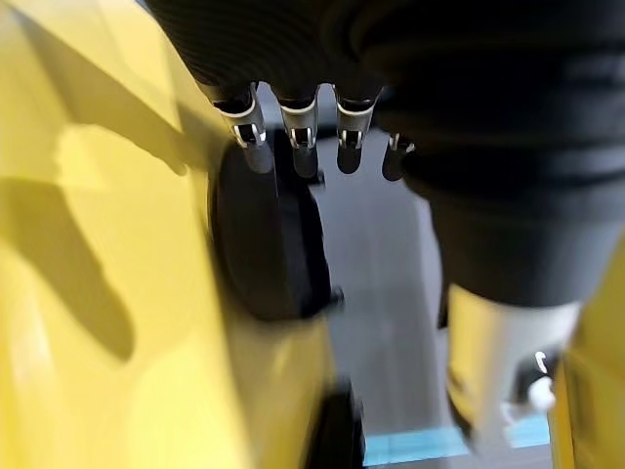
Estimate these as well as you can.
**I'm trying to tell which is farther from the camera, point <184, 28> or point <177, 150>.**
point <177, 150>

**Work out how far point <113, 411> is from the camera's viewpoint. Measure in cm. Just the number.**
12.1

**Between point <492, 329> and point <208, 402>, which is nearer the lens?**
point <492, 329>

**How far is point <85, 278> from where the picture was taken (cm)? Just the number.**
11.9

**Is point <161, 242> more than 10 cm from where the picture was taken? Answer yes or no.**
yes

